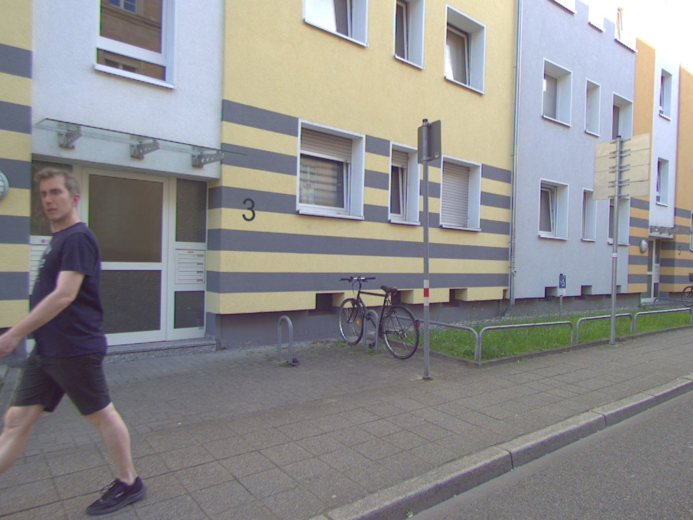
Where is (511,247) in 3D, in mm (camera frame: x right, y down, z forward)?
(3697, -273, 10766)

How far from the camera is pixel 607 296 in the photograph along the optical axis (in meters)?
13.6

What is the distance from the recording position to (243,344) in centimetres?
700

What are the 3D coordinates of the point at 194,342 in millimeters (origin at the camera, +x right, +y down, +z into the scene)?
(-2002, 1047, 6531)

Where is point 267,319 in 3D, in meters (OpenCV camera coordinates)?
(-1.16, 0.83, 7.24)

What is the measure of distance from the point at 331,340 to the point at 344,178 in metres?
2.67

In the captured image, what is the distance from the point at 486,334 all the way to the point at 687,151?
1348 centimetres

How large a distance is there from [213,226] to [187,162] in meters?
0.90

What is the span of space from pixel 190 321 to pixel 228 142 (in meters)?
2.41

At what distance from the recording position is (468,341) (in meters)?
7.05

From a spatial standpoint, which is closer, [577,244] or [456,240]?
[456,240]

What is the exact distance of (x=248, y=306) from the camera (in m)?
6.88

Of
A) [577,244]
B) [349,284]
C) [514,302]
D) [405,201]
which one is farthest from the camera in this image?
[577,244]

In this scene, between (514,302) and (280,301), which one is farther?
(514,302)

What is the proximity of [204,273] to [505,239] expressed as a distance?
6.67 meters

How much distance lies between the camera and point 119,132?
573cm

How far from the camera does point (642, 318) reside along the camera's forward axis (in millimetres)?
10468

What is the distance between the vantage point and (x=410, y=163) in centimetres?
912

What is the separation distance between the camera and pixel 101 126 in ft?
19.0

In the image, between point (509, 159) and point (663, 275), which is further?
point (663, 275)

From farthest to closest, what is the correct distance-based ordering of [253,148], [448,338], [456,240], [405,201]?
[456,240] → [405,201] → [448,338] → [253,148]

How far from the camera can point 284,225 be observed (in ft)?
23.7

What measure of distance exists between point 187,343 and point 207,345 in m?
0.28
